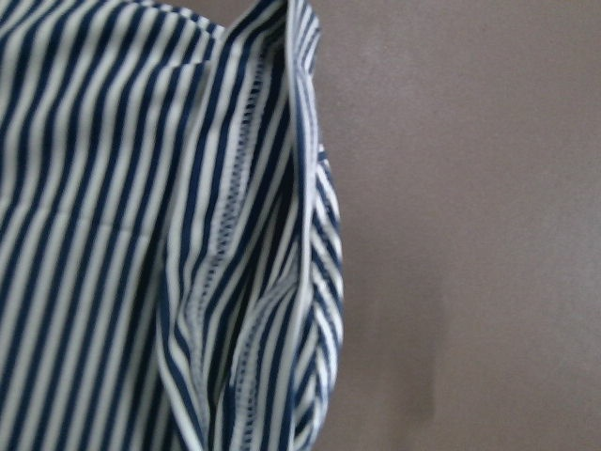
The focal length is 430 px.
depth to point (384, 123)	17 cm.
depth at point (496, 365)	18 cm.
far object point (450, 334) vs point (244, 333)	Point (450, 334).
